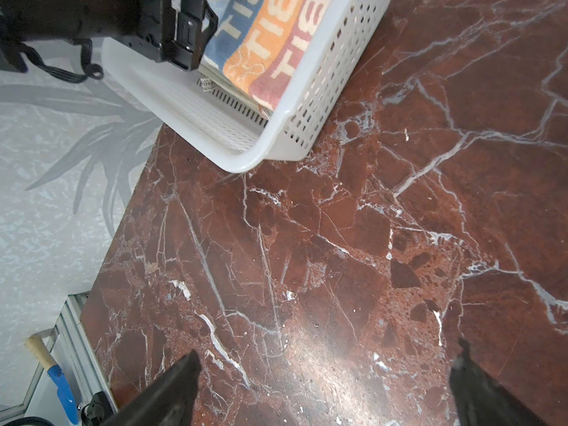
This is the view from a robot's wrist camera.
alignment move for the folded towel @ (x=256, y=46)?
left 0.072 m and up 0.126 m
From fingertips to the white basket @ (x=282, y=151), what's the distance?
0.186 m
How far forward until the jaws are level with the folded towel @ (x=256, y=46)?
0.293 m
